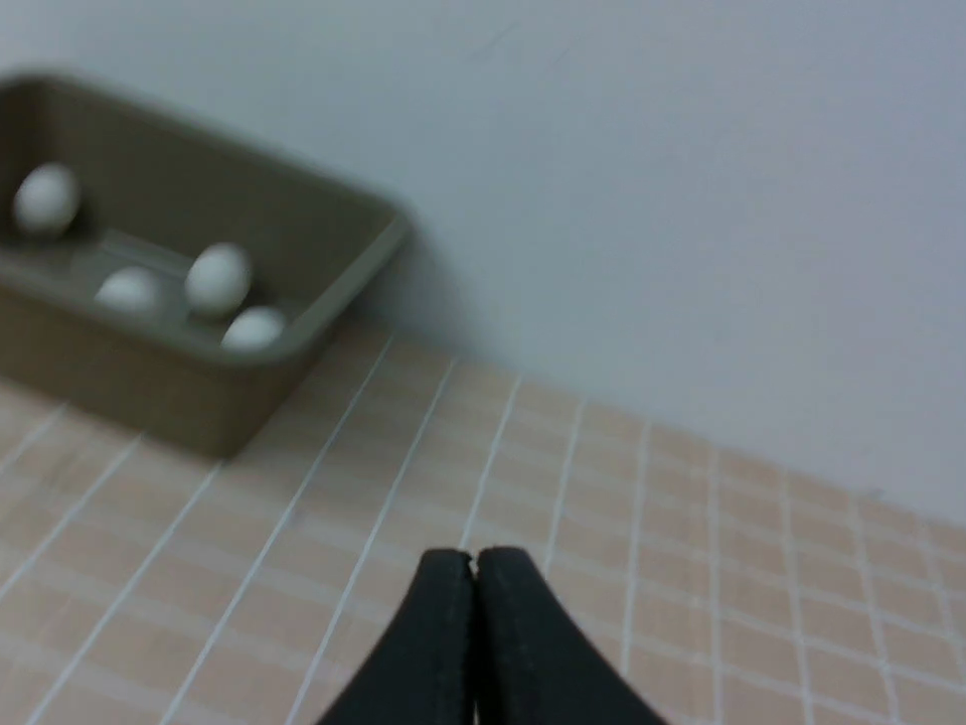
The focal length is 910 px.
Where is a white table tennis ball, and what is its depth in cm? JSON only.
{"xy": [216, 285], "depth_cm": 60.8}
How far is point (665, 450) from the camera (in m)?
0.626
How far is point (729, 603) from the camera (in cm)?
51.3
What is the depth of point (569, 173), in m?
0.580
